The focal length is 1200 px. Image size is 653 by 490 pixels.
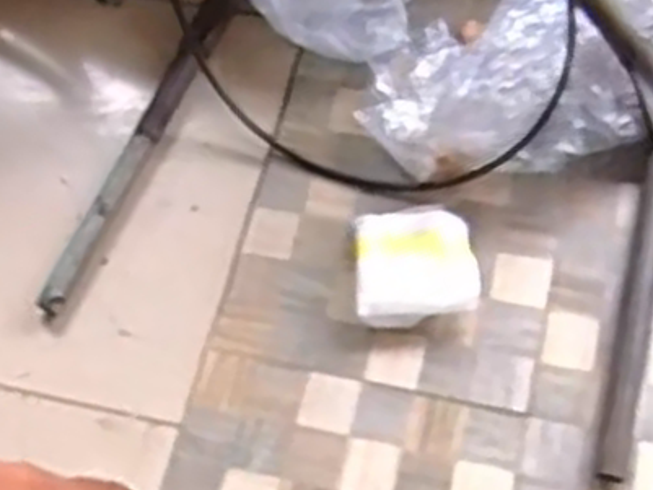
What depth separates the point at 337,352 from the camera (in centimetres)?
152.1

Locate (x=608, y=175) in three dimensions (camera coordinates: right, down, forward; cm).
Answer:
(36.9, -9.2, 155.2)

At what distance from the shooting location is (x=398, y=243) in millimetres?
1529

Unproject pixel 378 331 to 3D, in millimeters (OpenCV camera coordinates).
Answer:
(66, 106, 1525)

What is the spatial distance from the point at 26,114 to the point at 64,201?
0.563ft

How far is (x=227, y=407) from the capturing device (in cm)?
149.7

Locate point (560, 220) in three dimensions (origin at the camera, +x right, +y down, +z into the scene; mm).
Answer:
(306, -33, 1553)

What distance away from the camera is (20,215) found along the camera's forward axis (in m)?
1.629

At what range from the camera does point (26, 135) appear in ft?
5.581

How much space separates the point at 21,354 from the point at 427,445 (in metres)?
0.525

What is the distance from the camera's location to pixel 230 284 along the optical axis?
1568 mm

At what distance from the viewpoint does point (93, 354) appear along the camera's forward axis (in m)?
1.551

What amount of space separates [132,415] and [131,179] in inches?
12.77

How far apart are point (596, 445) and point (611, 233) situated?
0.909 feet

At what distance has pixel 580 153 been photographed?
1.525 m

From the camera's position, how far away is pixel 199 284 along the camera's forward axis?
61.92 inches
